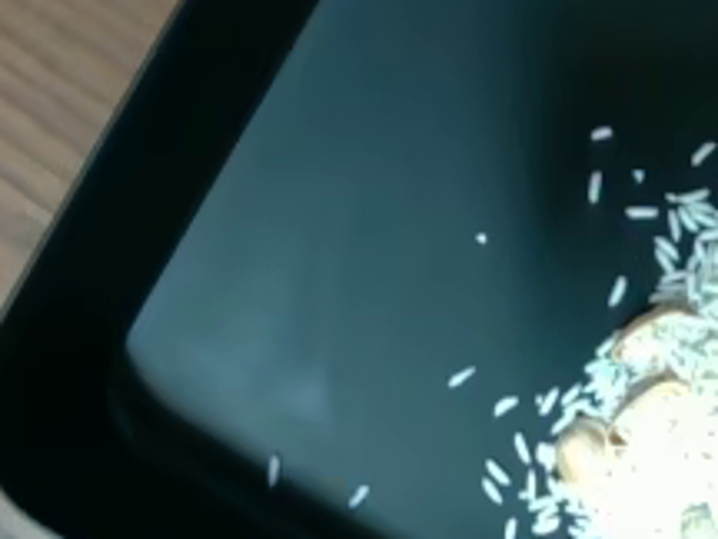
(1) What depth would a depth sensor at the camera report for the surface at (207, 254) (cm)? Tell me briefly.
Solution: Close to 24.2 centimeters.
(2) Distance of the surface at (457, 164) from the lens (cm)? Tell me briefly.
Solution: Its depth is about 23.1 centimeters.
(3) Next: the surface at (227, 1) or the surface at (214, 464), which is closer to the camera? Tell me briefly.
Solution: It looks like the surface at (227, 1) is nearer.
